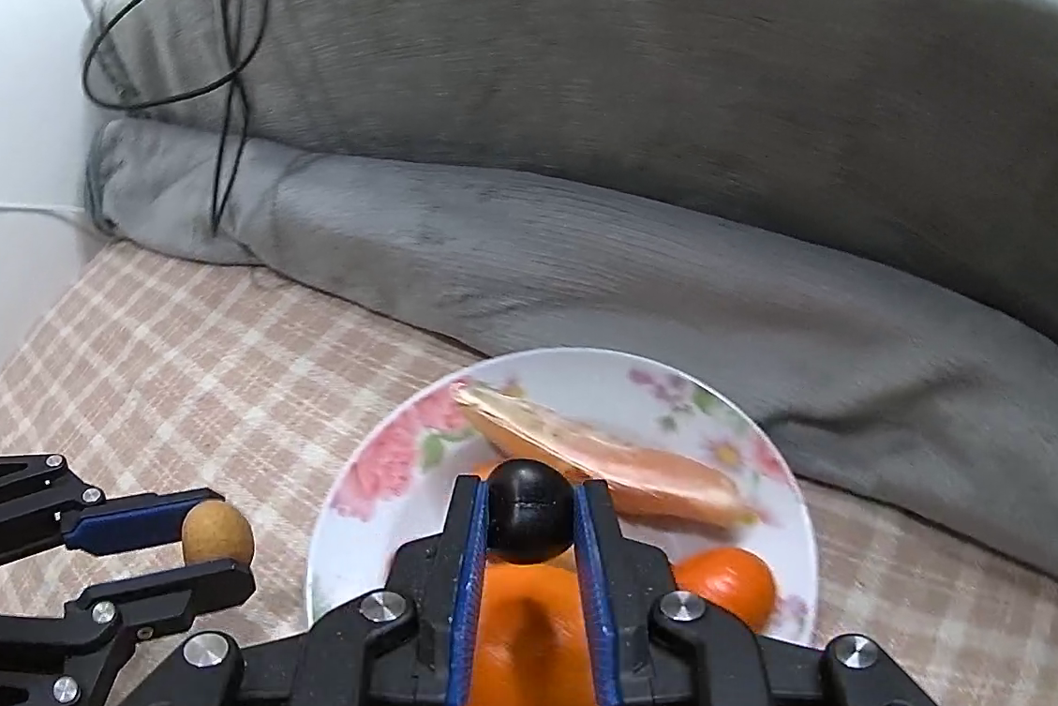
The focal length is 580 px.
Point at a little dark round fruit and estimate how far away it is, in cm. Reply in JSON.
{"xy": [530, 518], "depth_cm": 11.9}
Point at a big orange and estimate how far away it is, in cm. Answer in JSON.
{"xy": [529, 687], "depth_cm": 13.1}
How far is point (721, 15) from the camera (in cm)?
15.9
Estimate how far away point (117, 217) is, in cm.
39.7
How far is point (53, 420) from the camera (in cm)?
30.4
